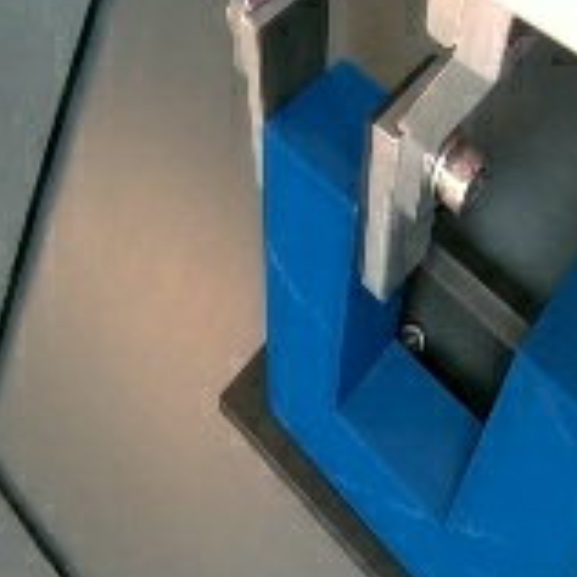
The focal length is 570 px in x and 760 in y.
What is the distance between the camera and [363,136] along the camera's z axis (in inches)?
5.36

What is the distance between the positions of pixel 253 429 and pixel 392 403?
0.06 m

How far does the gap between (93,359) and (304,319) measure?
0.17m

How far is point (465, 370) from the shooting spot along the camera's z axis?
20.0 cm

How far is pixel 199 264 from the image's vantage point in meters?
0.26

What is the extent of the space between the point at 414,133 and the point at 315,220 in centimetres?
3.6

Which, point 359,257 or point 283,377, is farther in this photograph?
point 283,377

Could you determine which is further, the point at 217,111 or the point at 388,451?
the point at 217,111

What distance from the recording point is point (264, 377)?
0.717 feet

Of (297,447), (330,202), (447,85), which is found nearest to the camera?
(447,85)

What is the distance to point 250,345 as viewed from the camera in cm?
25.1

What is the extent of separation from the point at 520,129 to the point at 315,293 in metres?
0.10

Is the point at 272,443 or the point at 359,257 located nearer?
the point at 359,257

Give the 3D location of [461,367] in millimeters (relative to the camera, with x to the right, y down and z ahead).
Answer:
(62, 21, 201)

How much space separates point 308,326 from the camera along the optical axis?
0.527 feet

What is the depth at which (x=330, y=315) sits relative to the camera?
0.493ft

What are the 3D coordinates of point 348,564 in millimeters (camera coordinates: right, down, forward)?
(25, 87, 233)

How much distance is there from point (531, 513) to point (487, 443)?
0.58 inches

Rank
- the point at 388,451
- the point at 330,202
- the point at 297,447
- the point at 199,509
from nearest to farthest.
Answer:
the point at 330,202 < the point at 388,451 < the point at 297,447 < the point at 199,509

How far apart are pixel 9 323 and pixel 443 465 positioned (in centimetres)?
25.9

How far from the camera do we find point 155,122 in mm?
269

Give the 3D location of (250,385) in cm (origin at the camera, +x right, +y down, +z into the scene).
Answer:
(-1.5, 2.8, 21.7)

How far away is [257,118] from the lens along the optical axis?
140 millimetres
